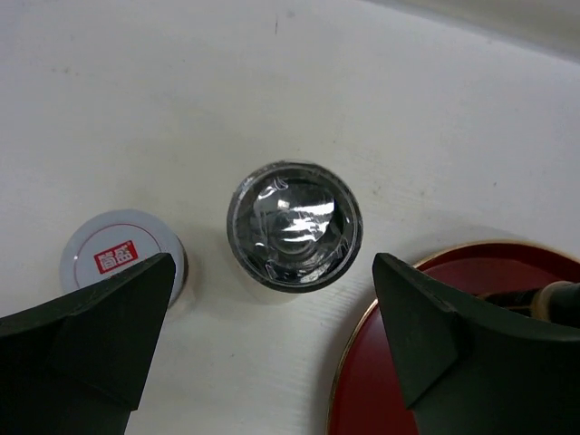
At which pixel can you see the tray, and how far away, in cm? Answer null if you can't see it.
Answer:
(x=507, y=272), 30.3 centimetres
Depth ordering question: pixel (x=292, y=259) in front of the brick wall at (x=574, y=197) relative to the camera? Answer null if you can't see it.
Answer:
null
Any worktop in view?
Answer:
Yes.
